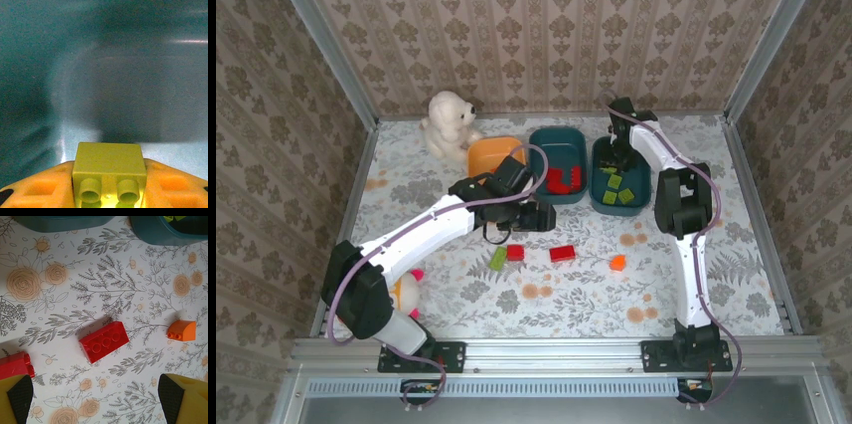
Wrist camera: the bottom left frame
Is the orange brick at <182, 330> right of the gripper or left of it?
right

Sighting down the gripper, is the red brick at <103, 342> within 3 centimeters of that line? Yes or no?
no

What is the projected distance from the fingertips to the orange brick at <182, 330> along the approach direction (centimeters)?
16.5 centimeters

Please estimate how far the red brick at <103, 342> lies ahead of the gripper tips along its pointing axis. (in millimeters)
123 millimeters

